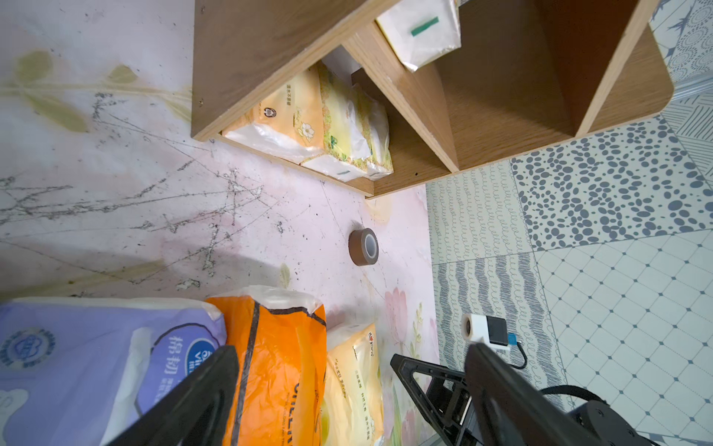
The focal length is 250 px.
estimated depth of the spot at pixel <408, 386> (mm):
283
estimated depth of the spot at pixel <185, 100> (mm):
231
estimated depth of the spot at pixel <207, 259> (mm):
220
